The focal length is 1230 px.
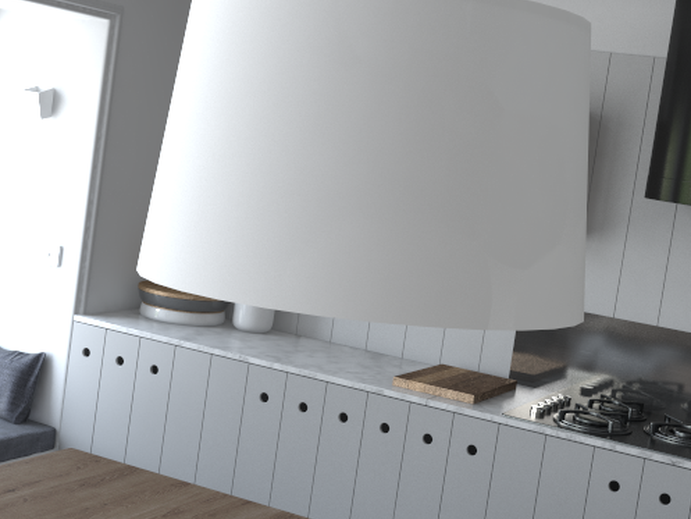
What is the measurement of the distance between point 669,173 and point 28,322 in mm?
2425

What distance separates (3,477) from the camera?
8.42 feet

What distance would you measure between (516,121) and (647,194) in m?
2.85

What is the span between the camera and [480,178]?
1049 millimetres

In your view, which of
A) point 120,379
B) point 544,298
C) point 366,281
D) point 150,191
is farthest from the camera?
point 150,191

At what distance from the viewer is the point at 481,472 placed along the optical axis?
381cm

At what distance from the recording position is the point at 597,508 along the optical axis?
3639 mm

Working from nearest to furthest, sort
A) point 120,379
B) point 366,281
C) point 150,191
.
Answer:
1. point 366,281
2. point 120,379
3. point 150,191

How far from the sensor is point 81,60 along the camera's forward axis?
14.8 ft

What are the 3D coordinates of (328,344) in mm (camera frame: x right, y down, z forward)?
(-61, 319, 4645)

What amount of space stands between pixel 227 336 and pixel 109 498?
6.65 feet

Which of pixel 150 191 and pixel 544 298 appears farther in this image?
pixel 150 191

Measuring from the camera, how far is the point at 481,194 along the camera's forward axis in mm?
1050

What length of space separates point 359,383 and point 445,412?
1.03 feet

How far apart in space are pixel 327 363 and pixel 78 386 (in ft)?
3.15

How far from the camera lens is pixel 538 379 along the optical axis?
4.31 m

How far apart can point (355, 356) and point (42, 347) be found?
1.17 metres

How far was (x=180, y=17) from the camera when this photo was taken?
479 cm

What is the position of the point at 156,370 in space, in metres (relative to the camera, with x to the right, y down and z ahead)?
(-0.77, 0.45, 5.06)

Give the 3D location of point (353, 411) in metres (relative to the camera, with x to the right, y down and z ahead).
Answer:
(0.03, 0.49, 4.01)

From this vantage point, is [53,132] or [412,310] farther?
[53,132]

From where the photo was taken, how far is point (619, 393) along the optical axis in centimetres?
417

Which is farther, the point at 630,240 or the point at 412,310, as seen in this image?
the point at 630,240
